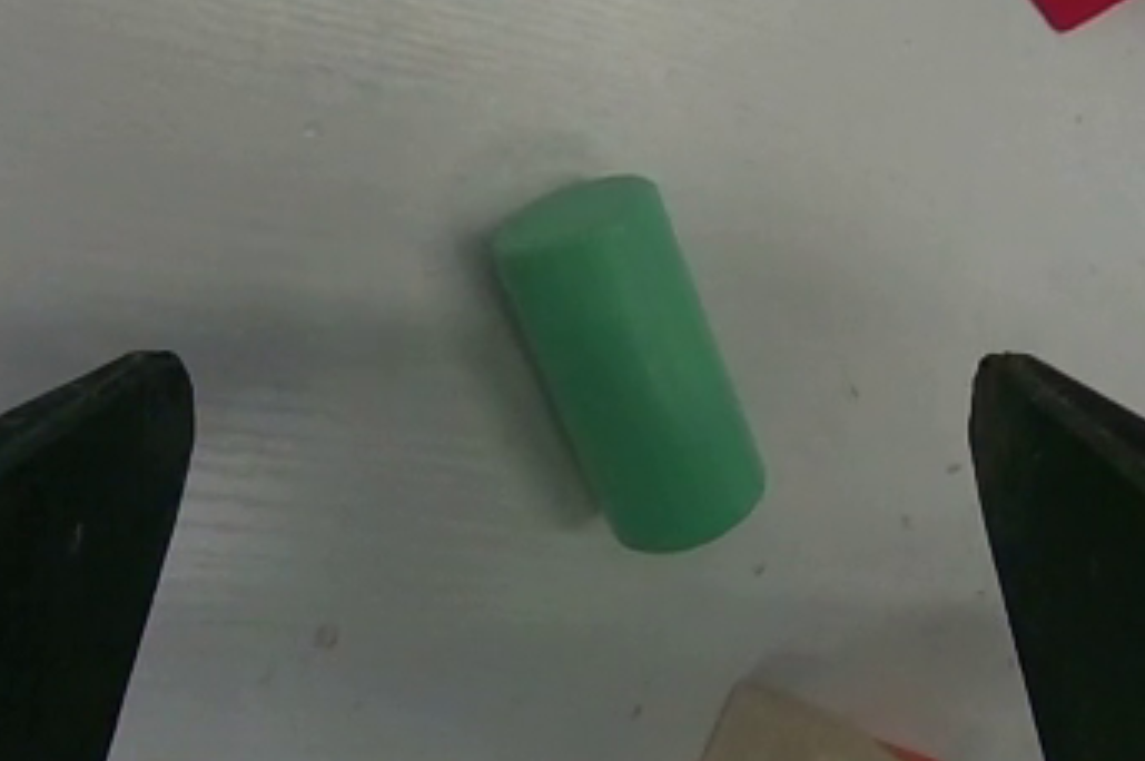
Q: left or right: which way does the green cylinder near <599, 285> go to reach the tan block near <776, 752>?
A: right
Q: For moving the tan block near <776, 752> to the green cylinder, state the direction in the image: up or down.
A: up
Q: is the green cylinder more than 1.4 cm across
Yes or no?
A: Yes.
